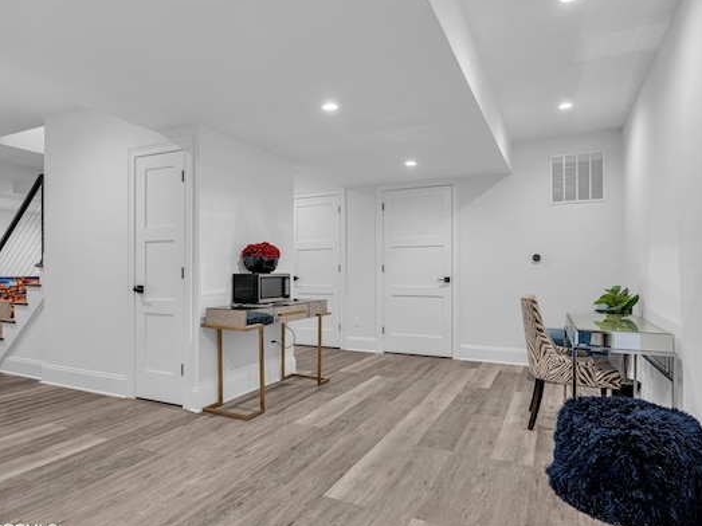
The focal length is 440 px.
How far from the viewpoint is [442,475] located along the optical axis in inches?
93.6

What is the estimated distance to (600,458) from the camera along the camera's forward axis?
6.54 feet

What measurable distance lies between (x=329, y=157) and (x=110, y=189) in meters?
2.08

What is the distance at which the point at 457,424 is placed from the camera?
3164 mm

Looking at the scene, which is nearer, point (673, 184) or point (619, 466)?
point (619, 466)

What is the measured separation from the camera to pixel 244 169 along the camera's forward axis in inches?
158

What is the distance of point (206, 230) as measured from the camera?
3561mm

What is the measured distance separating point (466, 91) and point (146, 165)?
2.69 m

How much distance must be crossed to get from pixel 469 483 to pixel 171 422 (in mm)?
2170

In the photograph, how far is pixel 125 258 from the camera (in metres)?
3.87

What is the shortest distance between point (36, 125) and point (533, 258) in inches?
220

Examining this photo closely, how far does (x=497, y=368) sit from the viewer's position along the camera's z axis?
197 inches

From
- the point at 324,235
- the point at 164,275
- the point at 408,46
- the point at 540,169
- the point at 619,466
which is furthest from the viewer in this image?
the point at 324,235

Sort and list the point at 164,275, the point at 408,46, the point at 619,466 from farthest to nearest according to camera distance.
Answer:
the point at 164,275 → the point at 408,46 → the point at 619,466

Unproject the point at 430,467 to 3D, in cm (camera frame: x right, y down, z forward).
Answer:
(45, 117, 247)

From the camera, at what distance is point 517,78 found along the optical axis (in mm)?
3545

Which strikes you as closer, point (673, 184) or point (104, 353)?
point (673, 184)

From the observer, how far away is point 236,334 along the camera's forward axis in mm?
3881

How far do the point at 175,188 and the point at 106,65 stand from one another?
122 cm

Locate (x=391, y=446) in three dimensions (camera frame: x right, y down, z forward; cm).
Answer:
(26, 117, 278)

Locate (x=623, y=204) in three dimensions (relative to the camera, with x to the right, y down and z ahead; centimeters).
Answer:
(289, -62, 465)

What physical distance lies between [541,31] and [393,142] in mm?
1510

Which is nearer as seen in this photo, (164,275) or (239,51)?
(239,51)
